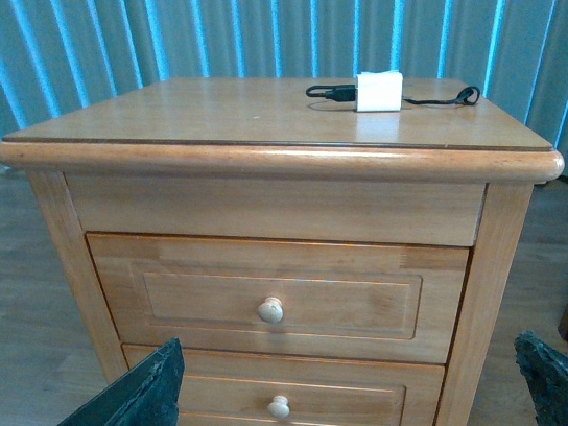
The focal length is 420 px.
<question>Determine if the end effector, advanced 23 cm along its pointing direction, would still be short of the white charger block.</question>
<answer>yes</answer>
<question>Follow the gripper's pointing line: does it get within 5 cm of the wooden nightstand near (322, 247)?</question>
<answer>no</answer>
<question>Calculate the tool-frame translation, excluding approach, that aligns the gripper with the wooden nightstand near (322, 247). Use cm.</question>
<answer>0.1 cm to the right and 11.9 cm down</answer>
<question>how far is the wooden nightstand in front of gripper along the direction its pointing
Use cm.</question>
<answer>26.4 cm</answer>
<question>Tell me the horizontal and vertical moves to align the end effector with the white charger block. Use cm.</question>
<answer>6.1 cm to the right and 0.4 cm up</answer>
